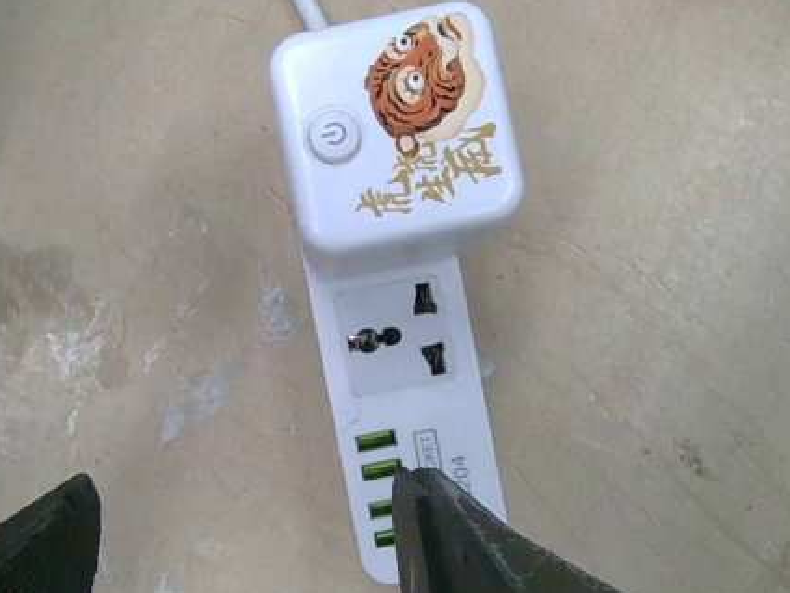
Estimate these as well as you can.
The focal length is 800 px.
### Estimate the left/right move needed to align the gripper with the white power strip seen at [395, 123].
3.1 centimetres right.

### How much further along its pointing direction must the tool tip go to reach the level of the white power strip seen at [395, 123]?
9.0 centimetres.

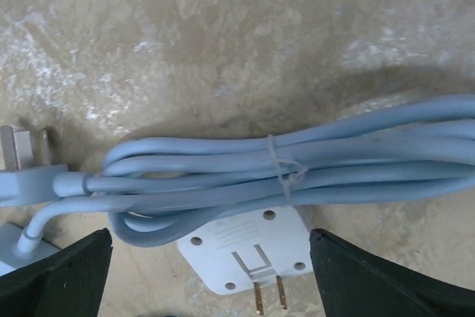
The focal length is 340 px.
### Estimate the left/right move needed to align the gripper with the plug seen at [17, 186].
8.3 centimetres left.

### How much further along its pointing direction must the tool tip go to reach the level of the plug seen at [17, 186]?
1.4 centimetres.

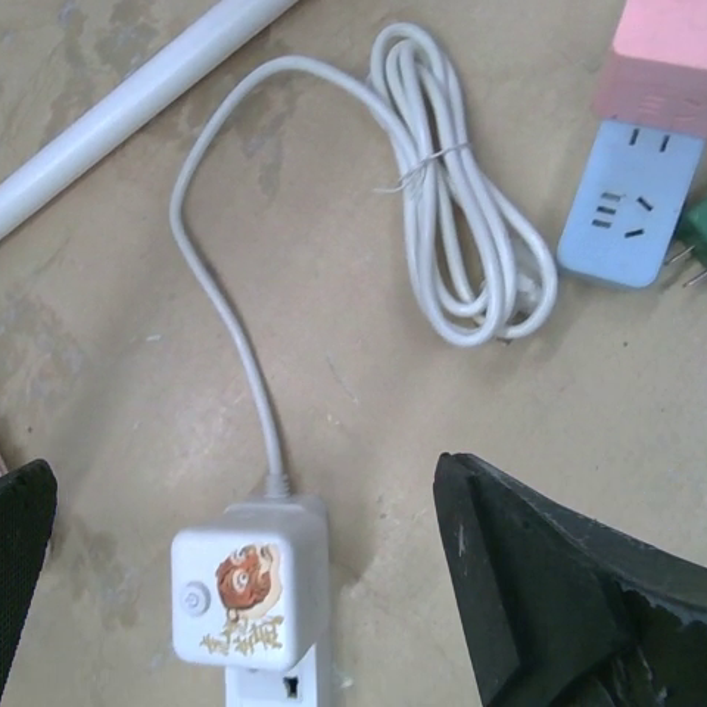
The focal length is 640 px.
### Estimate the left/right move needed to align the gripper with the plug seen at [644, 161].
16.7 centimetres right.

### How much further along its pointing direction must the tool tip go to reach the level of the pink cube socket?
14.9 centimetres.

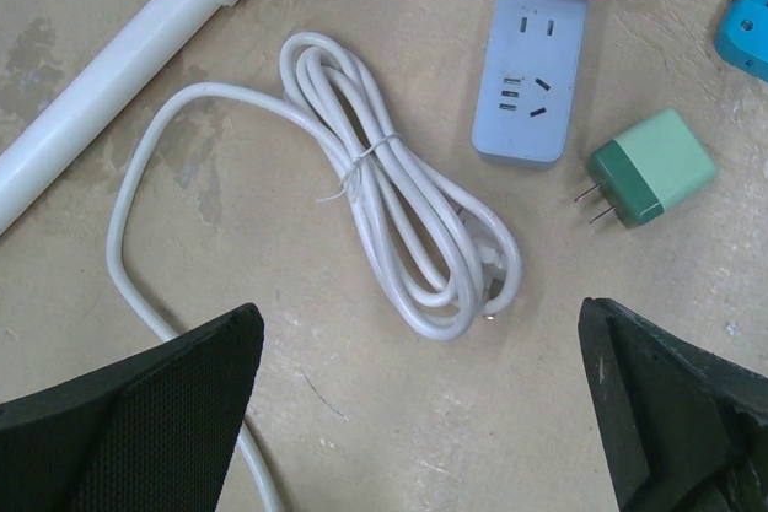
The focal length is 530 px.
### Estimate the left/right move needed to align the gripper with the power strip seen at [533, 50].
4.5 centimetres right.

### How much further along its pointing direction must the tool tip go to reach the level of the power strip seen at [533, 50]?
14.6 centimetres.

